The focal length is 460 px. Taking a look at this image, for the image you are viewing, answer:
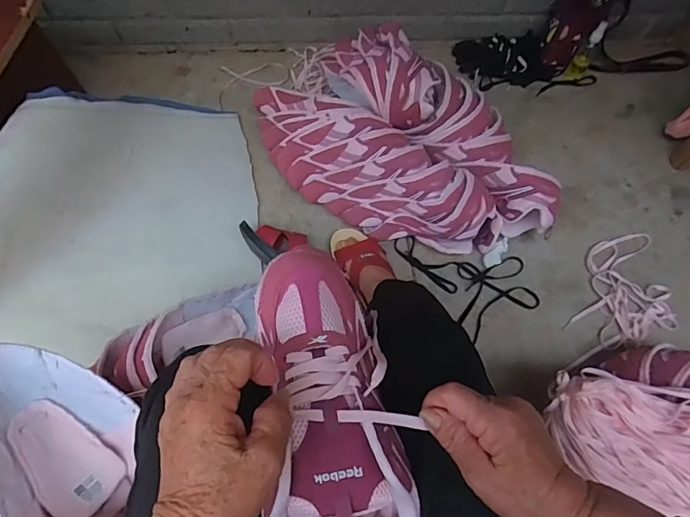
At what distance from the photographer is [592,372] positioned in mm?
653

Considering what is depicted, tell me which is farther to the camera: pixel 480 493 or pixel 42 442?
pixel 42 442

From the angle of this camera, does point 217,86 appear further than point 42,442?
Yes

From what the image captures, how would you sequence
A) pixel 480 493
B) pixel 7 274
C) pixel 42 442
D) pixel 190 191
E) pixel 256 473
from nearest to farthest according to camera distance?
pixel 256 473
pixel 480 493
pixel 42 442
pixel 7 274
pixel 190 191

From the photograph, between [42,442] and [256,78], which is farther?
[256,78]

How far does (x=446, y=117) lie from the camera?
837 millimetres

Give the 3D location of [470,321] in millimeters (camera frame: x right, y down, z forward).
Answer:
(230, 115, 843)

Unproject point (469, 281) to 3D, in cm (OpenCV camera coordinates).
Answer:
(23.4, 4.4, 86.9)

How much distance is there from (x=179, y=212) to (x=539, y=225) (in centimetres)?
67.1

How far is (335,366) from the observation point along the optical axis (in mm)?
354

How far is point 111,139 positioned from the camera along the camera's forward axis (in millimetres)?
823

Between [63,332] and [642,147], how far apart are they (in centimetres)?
117.7

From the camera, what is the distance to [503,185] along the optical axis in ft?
2.67

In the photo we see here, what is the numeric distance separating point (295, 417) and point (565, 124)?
96.6 centimetres

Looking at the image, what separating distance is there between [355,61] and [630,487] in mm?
787

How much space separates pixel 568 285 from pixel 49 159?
0.94 m

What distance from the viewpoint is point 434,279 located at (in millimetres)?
873

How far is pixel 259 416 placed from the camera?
10.74 inches

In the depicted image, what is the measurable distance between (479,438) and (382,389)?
483 millimetres

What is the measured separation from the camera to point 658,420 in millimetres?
621

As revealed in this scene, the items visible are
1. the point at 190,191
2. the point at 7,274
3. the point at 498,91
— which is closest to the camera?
the point at 7,274

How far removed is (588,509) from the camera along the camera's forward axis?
273 millimetres

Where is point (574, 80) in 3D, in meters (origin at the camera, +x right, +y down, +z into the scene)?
(0.508, -0.395, 1.022)
